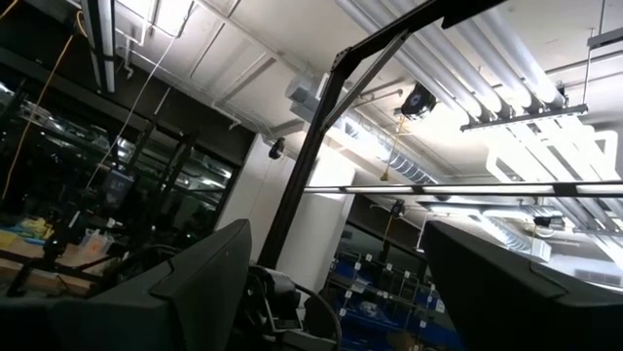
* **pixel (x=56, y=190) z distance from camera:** 378 cm.
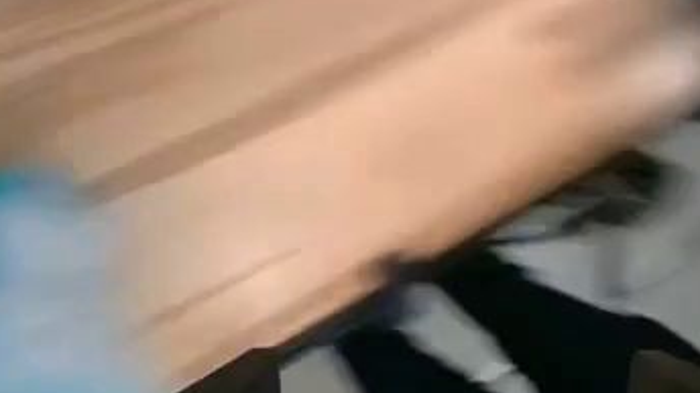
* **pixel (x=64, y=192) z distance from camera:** 28 cm.
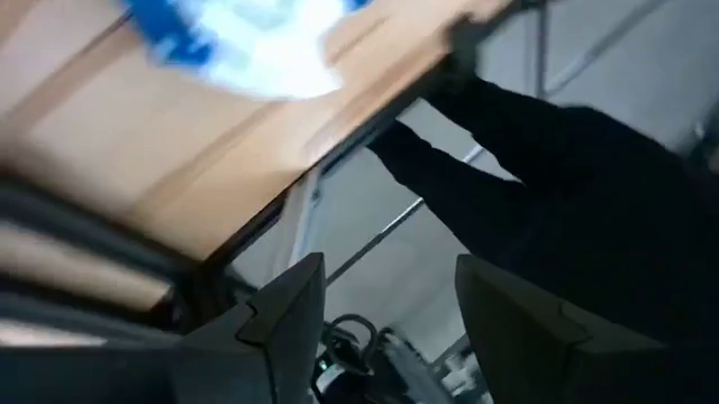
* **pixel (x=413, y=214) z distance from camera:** 206 cm.
